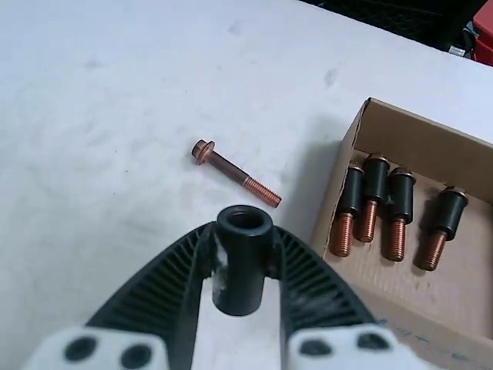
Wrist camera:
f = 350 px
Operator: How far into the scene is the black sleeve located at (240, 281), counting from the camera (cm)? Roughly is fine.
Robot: 12 centimeters
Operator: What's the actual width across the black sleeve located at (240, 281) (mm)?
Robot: 20 millimeters
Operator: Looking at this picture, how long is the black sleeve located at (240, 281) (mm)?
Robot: 41 millimeters
